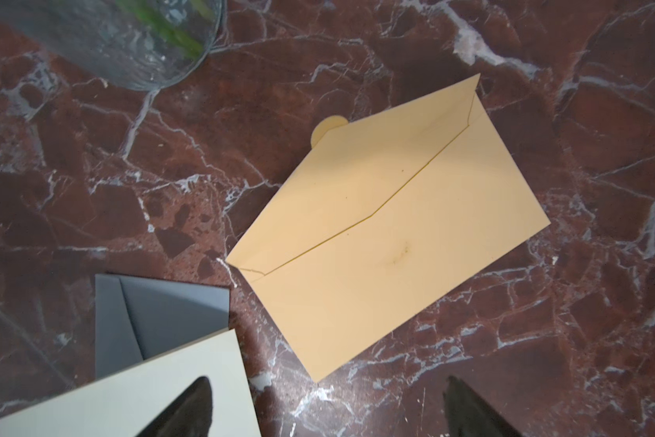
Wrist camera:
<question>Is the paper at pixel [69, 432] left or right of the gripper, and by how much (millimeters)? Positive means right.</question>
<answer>-173</answer>
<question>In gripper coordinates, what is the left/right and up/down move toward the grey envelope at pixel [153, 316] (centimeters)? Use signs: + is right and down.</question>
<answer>[-14.6, 6.6]</answer>
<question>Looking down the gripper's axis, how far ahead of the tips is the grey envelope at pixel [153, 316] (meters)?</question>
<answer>0.106</answer>
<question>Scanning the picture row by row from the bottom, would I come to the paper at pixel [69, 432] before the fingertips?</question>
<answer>yes</answer>
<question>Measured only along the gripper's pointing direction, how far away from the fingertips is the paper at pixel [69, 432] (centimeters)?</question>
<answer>4.0</answer>
